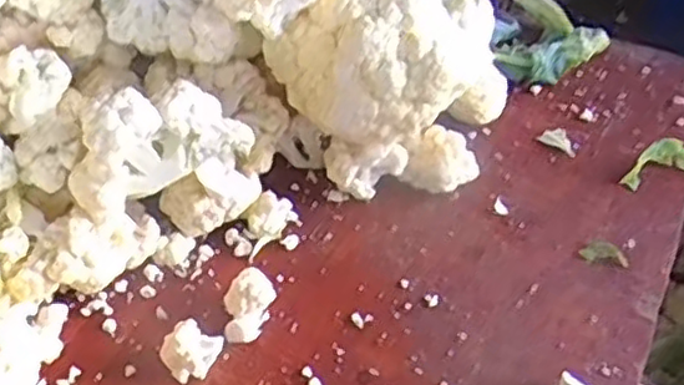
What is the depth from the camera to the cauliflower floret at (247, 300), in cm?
63.6
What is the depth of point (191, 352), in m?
0.586
